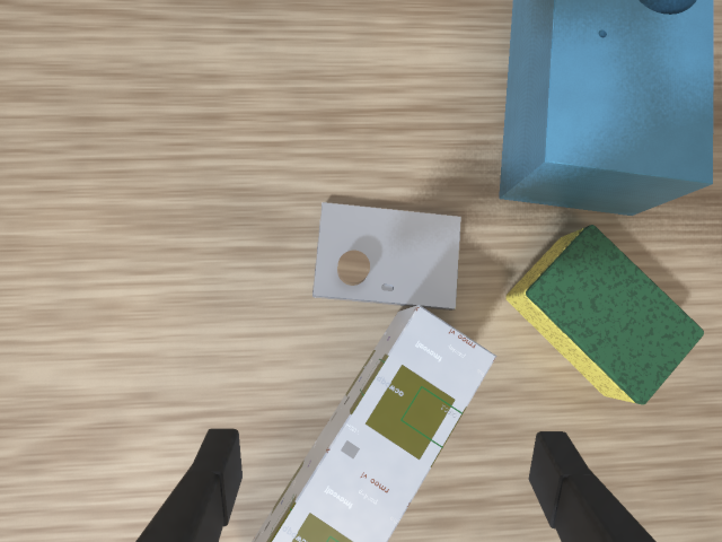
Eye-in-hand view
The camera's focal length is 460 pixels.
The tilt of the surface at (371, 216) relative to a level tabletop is 0°.
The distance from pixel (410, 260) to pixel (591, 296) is 107 mm.
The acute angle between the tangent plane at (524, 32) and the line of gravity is 0°.
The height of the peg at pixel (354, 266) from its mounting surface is 17 mm.
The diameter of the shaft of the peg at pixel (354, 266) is 19 mm.
